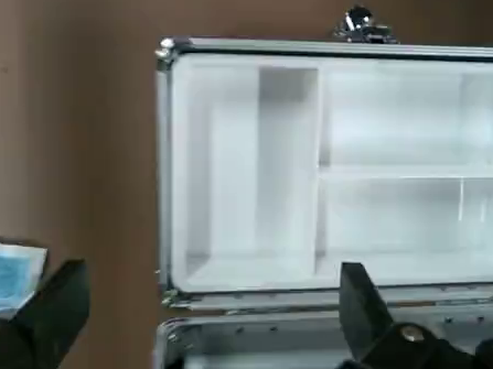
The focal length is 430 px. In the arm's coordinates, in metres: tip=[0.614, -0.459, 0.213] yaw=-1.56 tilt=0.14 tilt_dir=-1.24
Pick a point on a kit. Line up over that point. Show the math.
Kit: pixel (367, 150)
Where the gripper would land: (205, 196)
Offset right in the image ≈ 0.108 m
Offset up in the image ≈ 0.026 m
Image right, in the arm's axes = (cos(yaw), sin(yaw)) = (cos(-1.56), sin(-1.56)) = (0.011, -1.000)
Image up, in the arm's axes = (-sin(yaw), cos(yaw)) = (1.000, 0.011)
Move = offset right · image right + offset up · image up = 0.108 · (0.011, -1.000) + 0.026 · (1.000, 0.011) = (0.027, -0.108) m
New position = tip + move = (0.614, -0.459) + (0.027, -0.108) = (0.641, -0.567) m
Distance to move = √(0.027² + (-0.108)²) = 0.111 m
Already lined up (within 0.02 m)? 0.111 ≥ 0.02, so no
